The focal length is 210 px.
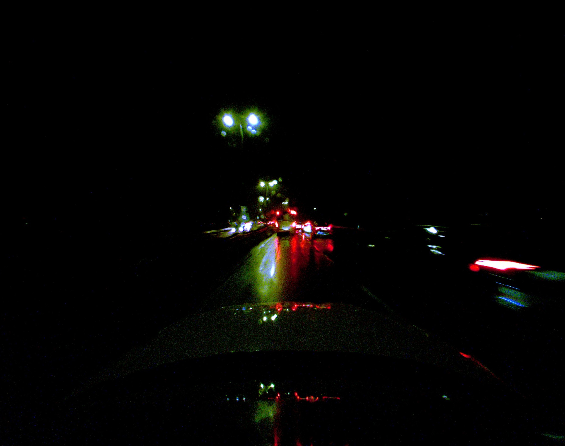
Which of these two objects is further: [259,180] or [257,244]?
[259,180]

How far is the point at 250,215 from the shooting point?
17.8 metres

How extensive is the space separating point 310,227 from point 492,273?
3101cm

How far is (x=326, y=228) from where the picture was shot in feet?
68.4

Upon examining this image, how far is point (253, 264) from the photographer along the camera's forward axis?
313 inches

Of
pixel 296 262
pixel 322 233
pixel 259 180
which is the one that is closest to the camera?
pixel 296 262

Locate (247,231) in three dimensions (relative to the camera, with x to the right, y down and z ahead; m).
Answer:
(-3.60, 0.93, 19.74)

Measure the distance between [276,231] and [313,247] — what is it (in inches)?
576

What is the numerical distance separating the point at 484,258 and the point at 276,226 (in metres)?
24.4

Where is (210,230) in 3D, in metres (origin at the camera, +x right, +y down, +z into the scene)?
(-14.66, 1.65, 40.48)

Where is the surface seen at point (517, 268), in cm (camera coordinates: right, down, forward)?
(314, 62, 288)

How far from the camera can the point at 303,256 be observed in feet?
32.5

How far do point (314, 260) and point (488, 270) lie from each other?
234 inches

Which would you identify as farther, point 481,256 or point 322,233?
point 322,233

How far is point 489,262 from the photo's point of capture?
9.91 feet

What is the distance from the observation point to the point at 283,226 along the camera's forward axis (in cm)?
2717

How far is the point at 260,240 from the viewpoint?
19223 millimetres

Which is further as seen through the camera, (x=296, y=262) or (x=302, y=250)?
(x=302, y=250)

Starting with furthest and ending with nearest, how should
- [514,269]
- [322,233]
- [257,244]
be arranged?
[322,233] → [257,244] → [514,269]

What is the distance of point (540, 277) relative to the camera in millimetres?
2857

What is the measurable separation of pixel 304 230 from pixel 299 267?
26.7 metres

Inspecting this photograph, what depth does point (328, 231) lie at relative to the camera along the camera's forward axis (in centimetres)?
2090

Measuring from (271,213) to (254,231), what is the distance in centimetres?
1300
